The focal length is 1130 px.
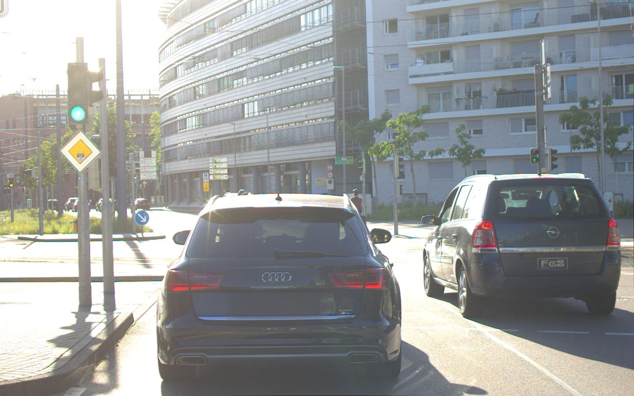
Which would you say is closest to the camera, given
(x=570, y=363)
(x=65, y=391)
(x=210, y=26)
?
(x=65, y=391)

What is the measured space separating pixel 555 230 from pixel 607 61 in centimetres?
6893

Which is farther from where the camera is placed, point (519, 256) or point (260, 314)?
point (519, 256)

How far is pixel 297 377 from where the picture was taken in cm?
789

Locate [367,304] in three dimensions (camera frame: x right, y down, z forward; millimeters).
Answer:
(351, 731, 7565)

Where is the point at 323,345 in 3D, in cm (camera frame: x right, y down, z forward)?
(6, 99, 745)

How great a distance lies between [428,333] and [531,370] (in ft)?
9.33

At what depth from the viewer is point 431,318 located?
12884 millimetres

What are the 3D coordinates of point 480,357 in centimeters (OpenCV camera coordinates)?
(145, 142, 989)

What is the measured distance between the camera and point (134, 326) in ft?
39.2

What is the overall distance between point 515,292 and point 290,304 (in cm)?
475

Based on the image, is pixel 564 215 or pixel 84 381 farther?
pixel 564 215

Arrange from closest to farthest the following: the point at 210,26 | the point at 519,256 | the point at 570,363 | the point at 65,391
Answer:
1. the point at 65,391
2. the point at 570,363
3. the point at 519,256
4. the point at 210,26

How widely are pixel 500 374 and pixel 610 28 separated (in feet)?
240

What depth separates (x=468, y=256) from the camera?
1195cm

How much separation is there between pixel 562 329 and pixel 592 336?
1.84 ft

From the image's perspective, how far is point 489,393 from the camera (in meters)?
8.25

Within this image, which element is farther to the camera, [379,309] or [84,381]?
[84,381]

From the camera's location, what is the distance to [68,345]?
10.1 m

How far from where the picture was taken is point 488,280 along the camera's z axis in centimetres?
1196

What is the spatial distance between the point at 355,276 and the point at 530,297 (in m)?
4.71

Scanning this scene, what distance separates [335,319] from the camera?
764cm

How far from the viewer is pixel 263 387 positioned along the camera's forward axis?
26.1 ft
